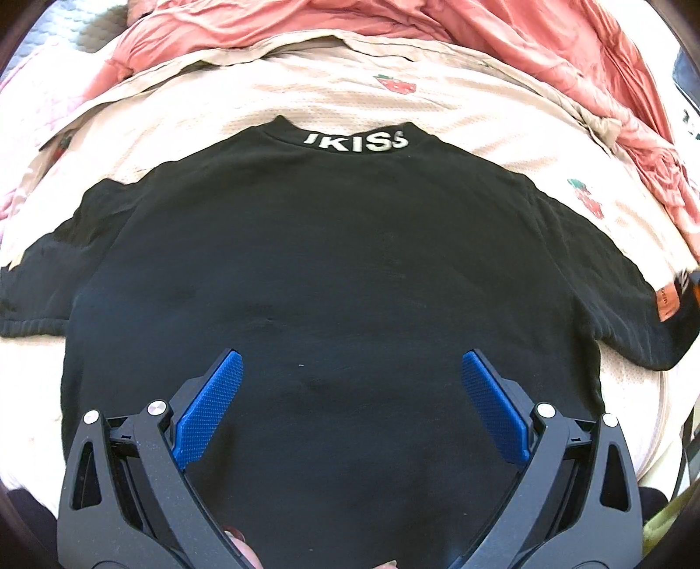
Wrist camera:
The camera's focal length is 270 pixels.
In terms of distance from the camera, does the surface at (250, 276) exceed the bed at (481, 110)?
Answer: nope
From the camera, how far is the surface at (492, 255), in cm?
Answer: The camera is 17.4 cm from the surface at (492, 255).
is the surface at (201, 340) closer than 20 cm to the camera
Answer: yep
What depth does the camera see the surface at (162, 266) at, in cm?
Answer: Roughly 15.1 cm.
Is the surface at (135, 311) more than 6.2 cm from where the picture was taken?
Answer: yep
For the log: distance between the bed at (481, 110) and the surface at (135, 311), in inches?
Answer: It's about 16.6 in.
